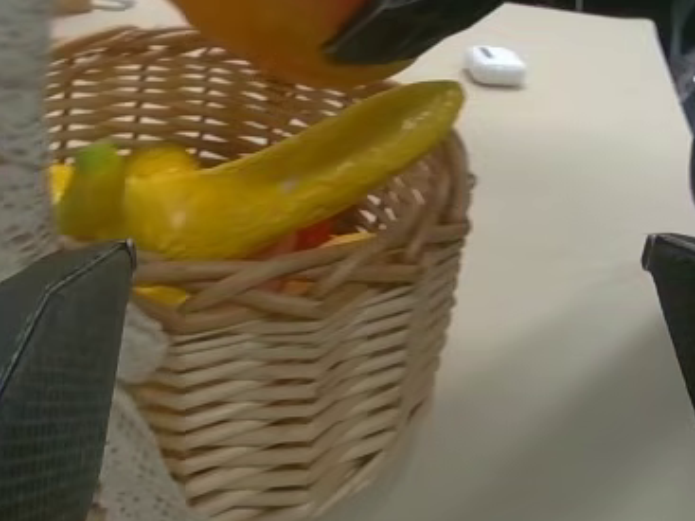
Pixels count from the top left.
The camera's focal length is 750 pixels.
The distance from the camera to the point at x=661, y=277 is 9.9cm.
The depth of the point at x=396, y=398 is 23.7cm.
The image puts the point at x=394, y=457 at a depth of 27.6cm.
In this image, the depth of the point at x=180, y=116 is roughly 33.9cm.
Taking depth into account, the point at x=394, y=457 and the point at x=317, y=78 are 14.3cm apart.
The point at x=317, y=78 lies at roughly 20.4cm from the camera.
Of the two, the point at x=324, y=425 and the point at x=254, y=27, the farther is the point at x=324, y=425.
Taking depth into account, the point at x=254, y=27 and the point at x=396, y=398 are 12.1cm apart.
